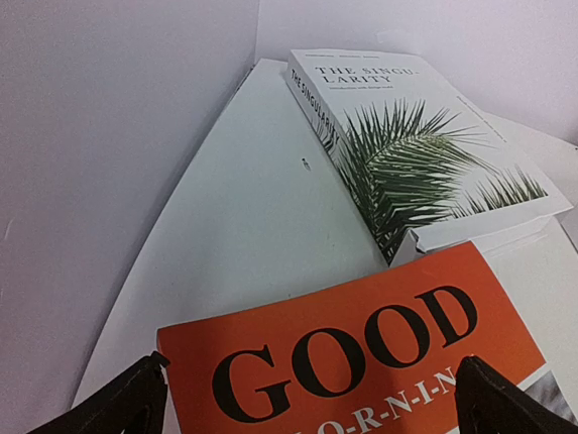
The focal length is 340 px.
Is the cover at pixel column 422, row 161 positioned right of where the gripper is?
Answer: yes
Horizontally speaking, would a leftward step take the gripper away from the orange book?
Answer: yes
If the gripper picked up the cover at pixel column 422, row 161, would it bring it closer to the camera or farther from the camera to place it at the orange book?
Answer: closer
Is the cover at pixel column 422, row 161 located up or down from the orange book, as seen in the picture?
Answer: up
